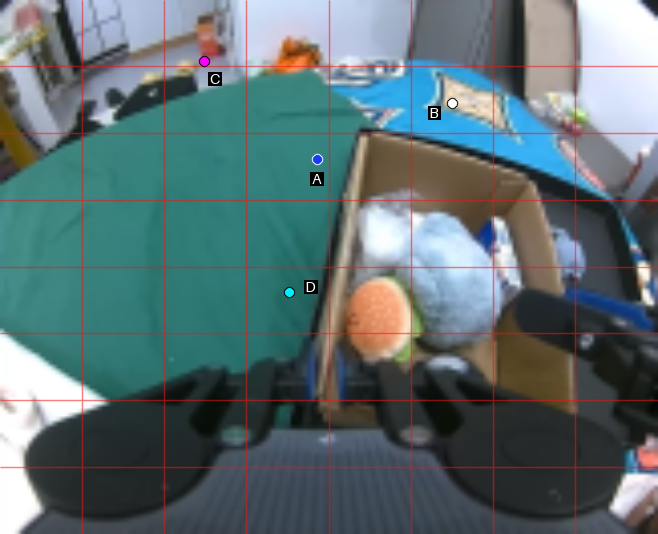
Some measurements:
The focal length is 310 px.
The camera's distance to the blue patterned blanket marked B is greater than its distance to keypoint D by 18 centimeters.
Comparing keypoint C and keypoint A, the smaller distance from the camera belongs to keypoint A.
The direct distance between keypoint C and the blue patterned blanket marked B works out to 178 centimeters.
